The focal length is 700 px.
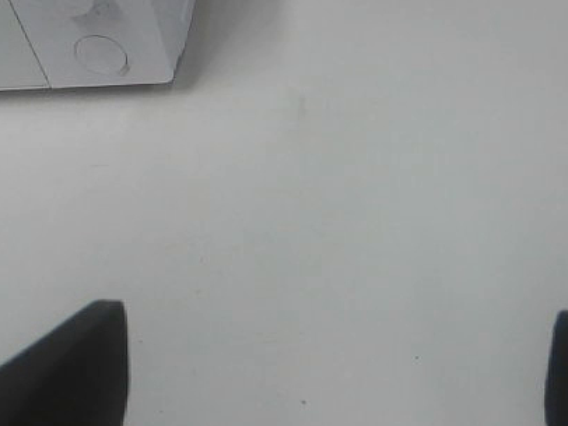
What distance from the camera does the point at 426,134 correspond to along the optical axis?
469 mm

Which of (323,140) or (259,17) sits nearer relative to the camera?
(323,140)

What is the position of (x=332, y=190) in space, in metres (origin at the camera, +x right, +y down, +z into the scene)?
(0.031, -0.014, 0.449)

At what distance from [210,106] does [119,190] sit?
9.4cm

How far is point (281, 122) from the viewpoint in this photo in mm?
496

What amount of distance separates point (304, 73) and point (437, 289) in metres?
0.214

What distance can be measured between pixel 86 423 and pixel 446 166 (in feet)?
1.226

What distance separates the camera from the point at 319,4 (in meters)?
0.581

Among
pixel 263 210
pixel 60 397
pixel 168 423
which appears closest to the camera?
pixel 60 397

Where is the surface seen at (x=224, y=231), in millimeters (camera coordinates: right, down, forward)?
(-37, 11, 439)

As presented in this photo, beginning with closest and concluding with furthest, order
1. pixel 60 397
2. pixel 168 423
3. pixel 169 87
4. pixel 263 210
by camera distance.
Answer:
pixel 60 397
pixel 168 423
pixel 263 210
pixel 169 87

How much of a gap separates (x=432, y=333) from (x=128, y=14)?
294 millimetres

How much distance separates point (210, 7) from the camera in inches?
23.54

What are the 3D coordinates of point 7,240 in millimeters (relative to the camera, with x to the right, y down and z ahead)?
(-172, 17, 460)

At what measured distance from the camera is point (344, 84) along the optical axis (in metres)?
0.513

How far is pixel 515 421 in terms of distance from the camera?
33.9 cm

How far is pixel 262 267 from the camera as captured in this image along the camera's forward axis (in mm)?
418

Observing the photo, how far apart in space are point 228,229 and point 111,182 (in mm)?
97

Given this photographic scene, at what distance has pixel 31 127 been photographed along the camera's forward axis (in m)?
0.529

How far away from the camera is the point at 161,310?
0.410 metres

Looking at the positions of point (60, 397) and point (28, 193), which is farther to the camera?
point (28, 193)

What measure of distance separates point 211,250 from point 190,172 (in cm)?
7.1
